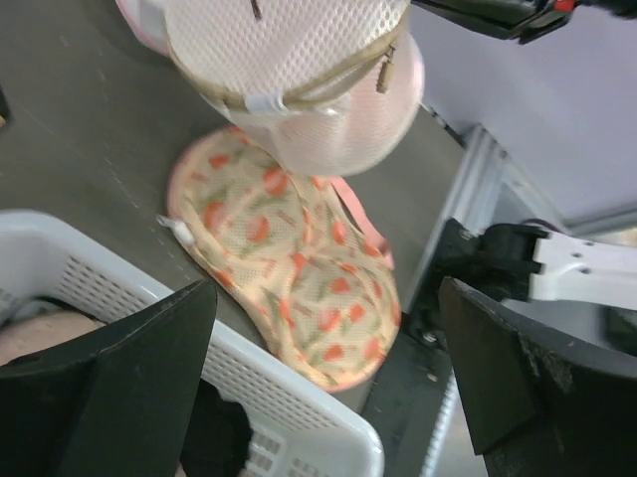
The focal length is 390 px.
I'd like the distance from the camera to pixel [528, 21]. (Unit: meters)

0.192 meters or so.

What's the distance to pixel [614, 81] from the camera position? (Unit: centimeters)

It's about 54.3 centimeters away.

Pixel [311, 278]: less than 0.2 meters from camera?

No.

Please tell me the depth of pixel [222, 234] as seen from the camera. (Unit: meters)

0.378 meters, roughly.

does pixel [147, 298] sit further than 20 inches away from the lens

No.

